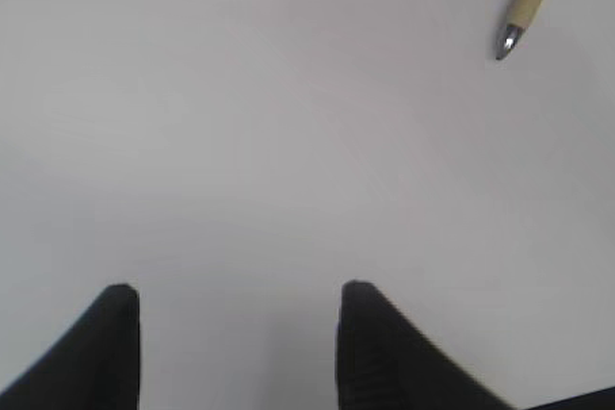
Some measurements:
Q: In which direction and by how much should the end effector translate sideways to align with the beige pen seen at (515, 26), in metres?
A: Something like 0.128 m right.
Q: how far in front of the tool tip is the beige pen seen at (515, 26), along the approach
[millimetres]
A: Approx. 204 mm.
